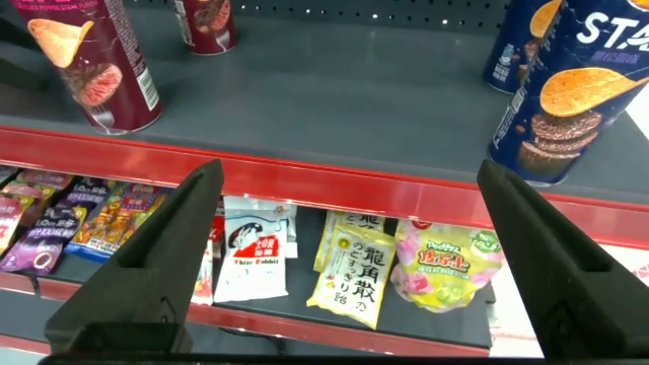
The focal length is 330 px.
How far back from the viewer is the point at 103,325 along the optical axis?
0.06 meters

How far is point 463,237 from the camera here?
1.760ft

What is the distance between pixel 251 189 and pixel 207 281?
436mm

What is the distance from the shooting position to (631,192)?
275 mm

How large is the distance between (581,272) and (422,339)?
0.62m

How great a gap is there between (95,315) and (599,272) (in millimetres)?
111

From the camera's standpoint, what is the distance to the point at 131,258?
81 mm

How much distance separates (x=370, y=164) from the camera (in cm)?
28.3

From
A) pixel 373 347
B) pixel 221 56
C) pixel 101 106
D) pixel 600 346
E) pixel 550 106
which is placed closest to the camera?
pixel 600 346

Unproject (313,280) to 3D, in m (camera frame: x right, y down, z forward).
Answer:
(-0.023, 0.197, 0.673)

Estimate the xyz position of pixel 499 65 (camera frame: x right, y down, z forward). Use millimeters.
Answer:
(188, -127, 362)

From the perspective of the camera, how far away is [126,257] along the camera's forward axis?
0.263 ft

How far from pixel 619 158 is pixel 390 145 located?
0.21 meters

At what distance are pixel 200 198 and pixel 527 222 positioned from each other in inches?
3.99

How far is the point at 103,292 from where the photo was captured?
0.234 feet

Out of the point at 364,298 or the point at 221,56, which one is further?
the point at 364,298

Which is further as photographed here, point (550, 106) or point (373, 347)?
point (373, 347)

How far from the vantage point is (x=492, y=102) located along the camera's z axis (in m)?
0.36

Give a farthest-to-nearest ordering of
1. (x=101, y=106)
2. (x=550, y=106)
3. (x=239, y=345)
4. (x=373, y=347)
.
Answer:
(x=239, y=345), (x=373, y=347), (x=101, y=106), (x=550, y=106)

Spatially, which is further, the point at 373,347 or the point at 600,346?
the point at 373,347

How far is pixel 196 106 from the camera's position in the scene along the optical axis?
0.34 m

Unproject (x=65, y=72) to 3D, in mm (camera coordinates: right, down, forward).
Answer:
(-198, -84, 254)

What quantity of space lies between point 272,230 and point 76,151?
42.4 cm
